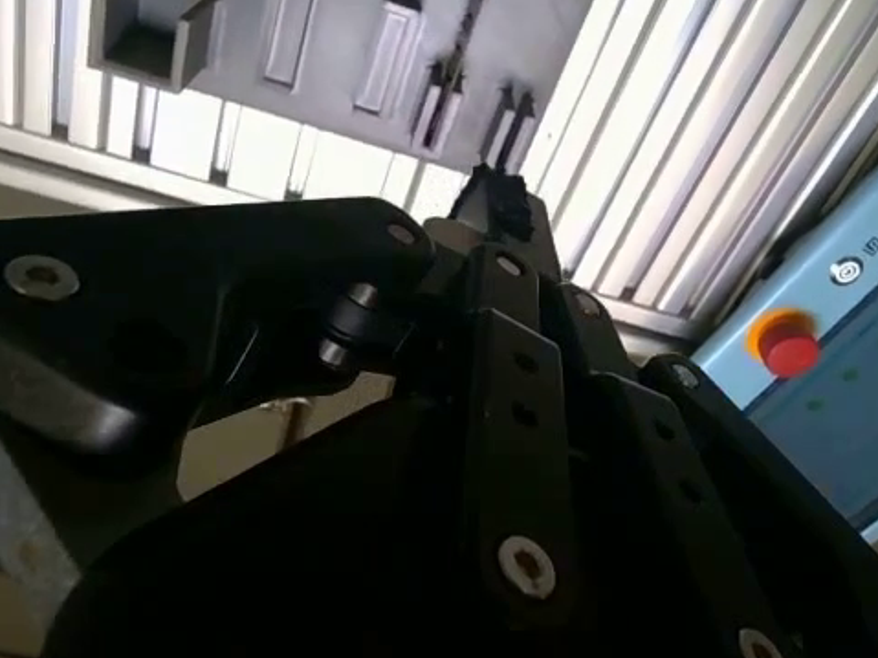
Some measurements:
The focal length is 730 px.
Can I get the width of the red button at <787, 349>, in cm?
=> 2.8 centimeters
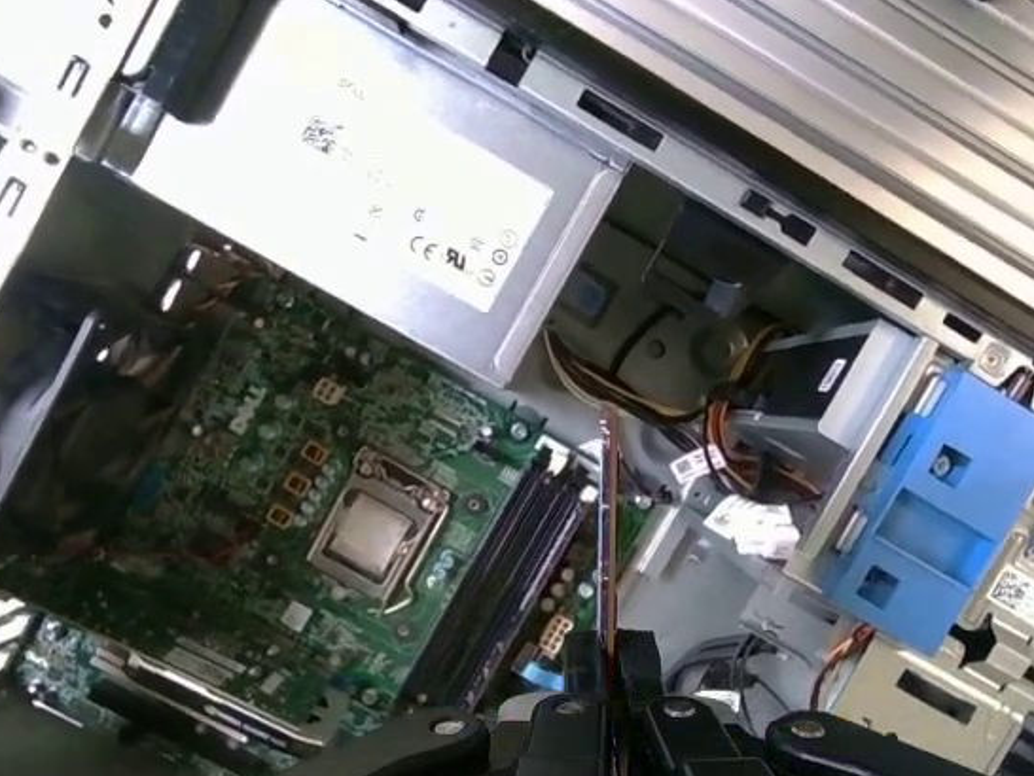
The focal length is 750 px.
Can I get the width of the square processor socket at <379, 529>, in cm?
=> 5.1 centimeters
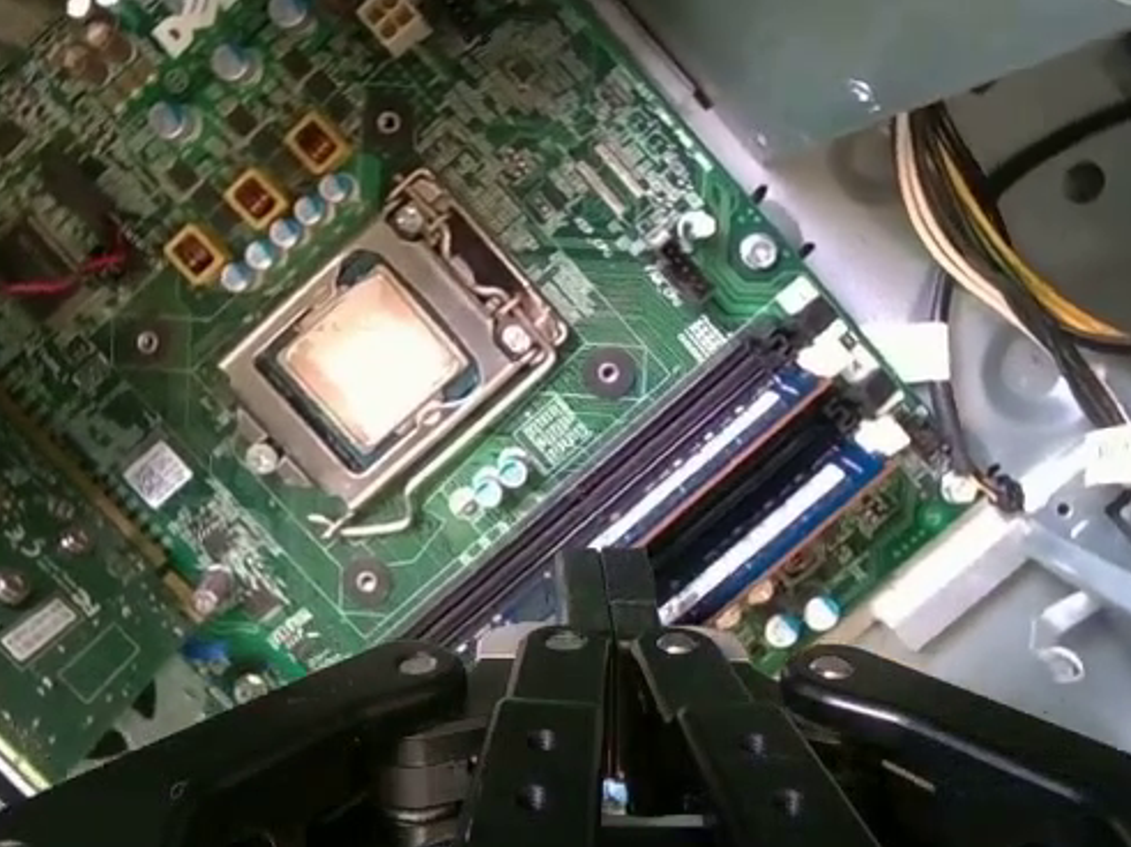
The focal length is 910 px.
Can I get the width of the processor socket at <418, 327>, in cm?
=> 4.7 centimeters
